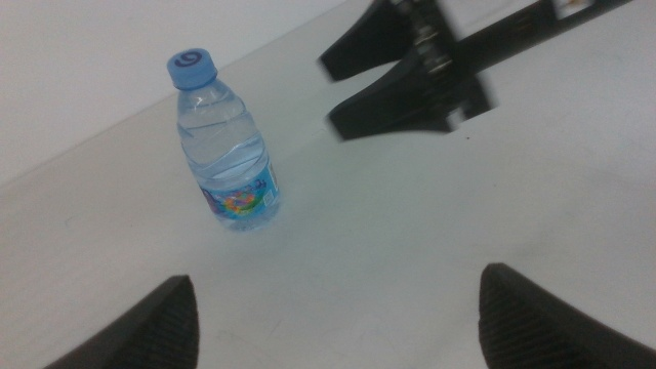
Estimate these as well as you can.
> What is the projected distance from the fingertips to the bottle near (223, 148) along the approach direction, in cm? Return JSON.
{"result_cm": 24.4}
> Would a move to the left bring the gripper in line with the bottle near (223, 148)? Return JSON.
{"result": true}
